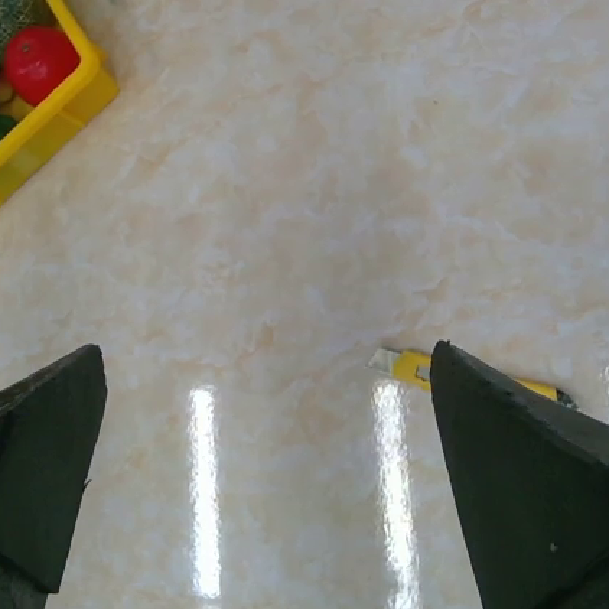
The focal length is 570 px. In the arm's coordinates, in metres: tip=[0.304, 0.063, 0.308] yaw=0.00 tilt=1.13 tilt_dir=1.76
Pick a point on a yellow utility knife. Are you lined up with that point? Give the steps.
Yellow utility knife: at (407, 367)
Going straight down, the gripper lands at: (423, 387)
Gap right in the image ≈ -0.009 m
Gap up in the image ≈ 0.015 m
Image right, in the arm's axes = (cos(yaw), sin(yaw)) = (cos(0.00), sin(0.00)) = (1.000, 0.000)
Image up, in the arm's axes = (-sin(yaw), cos(yaw)) = (0.000, 1.000)
Move = gap right * image right + gap up * image up = -0.009 * (1.000, 0.000) + 0.015 * (0.000, 1.000) = (-0.009, 0.015) m
Target = tip + move = (0.304, 0.063) + (-0.009, 0.015) = (0.295, 0.078) m
Distance to move = sqrt((-0.009)^2 + 0.015^2) = 0.017 m
Lined up (within 0.02 m)? 0.017 < 0.02, so yes
